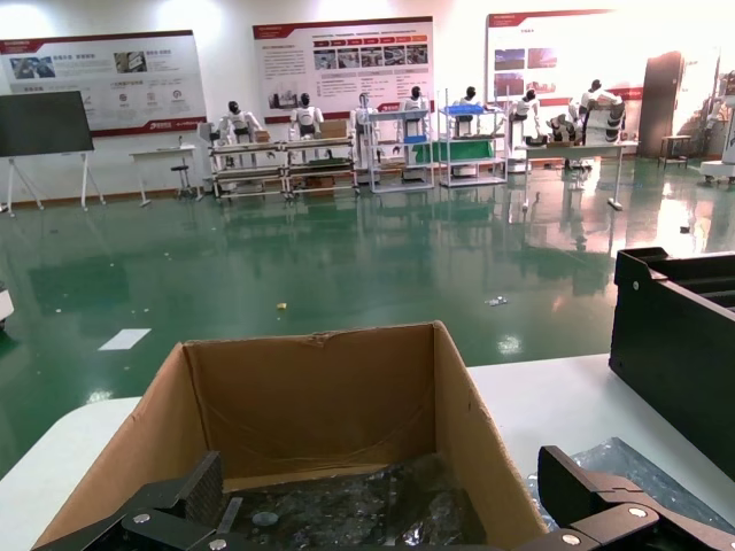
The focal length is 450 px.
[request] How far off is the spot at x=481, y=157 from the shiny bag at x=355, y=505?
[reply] 6.11 m
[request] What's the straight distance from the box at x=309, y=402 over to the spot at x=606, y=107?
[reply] 4.49 m
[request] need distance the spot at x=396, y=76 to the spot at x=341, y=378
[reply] 7.16 m
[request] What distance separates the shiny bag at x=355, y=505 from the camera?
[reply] 0.40 m
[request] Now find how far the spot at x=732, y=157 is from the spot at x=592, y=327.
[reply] 3.89 m
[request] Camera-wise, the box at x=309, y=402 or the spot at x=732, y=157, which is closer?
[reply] the box at x=309, y=402
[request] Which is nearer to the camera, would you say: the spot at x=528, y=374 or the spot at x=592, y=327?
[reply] the spot at x=528, y=374
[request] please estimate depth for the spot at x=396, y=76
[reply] 6.85 m
